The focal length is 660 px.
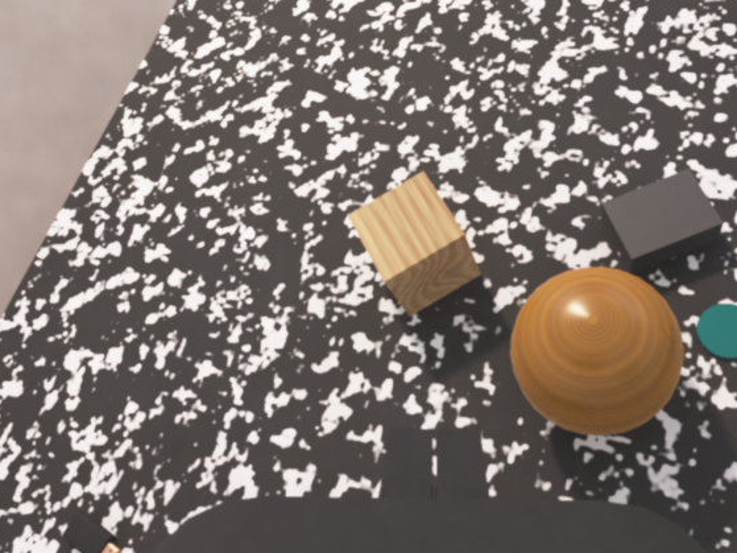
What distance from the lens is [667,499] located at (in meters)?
0.254

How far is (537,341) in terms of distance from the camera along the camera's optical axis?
0.782ft

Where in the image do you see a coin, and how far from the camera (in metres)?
(728, 331), 0.271 metres

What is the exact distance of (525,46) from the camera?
1.234 feet

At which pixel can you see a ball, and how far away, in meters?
(596, 351), 0.224 meters

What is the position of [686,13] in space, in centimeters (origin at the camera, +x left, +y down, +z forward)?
(-17.6, -14.5, 35.0)

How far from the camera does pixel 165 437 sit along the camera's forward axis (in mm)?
343

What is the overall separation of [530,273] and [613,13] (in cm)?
16.9

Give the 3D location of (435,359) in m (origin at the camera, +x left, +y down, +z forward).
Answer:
(-0.032, 0.040, 0.312)

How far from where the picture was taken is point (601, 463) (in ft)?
0.879

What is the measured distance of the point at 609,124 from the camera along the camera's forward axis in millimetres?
336

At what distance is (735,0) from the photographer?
1.127 feet

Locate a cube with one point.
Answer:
[415, 243]

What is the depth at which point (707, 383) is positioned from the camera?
26.7 cm

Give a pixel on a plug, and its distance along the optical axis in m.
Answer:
[91, 539], 0.325 m

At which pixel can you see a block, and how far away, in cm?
[661,221], 28.7 cm
